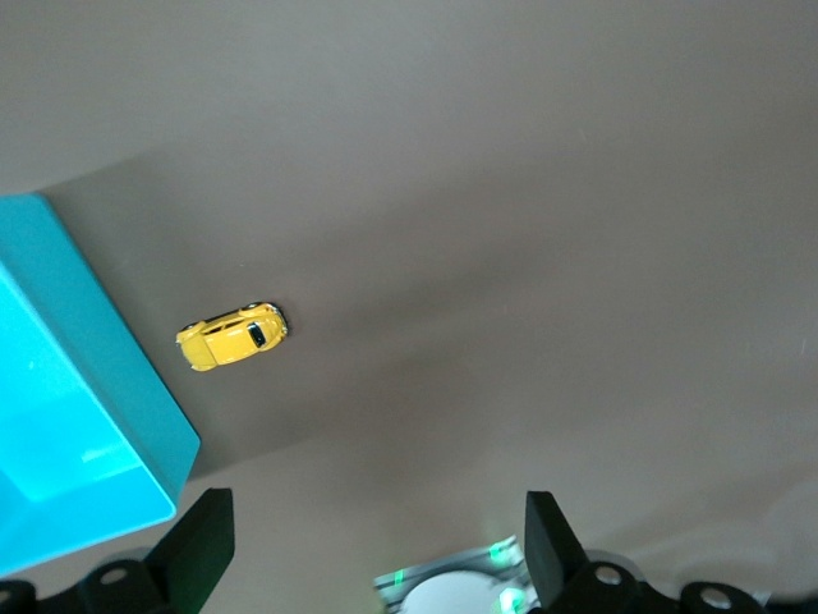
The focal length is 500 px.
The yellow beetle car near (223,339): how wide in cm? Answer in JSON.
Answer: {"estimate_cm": 4.7}
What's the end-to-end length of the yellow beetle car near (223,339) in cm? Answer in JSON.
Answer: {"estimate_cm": 10.7}
